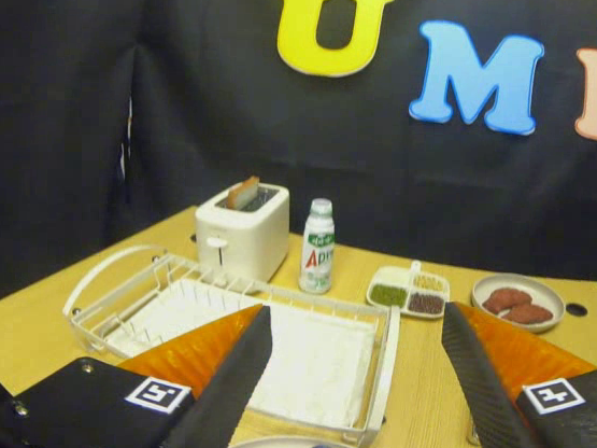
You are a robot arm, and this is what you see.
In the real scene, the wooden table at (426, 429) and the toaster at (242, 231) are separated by forty-one centimetres, point to point.
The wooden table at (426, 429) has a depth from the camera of thirty-five centimetres.
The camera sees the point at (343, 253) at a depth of seventy-eight centimetres.
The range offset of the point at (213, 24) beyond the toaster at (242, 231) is thirty-four centimetres.
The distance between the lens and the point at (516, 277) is sixty-three centimetres.
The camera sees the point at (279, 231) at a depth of sixty-five centimetres.
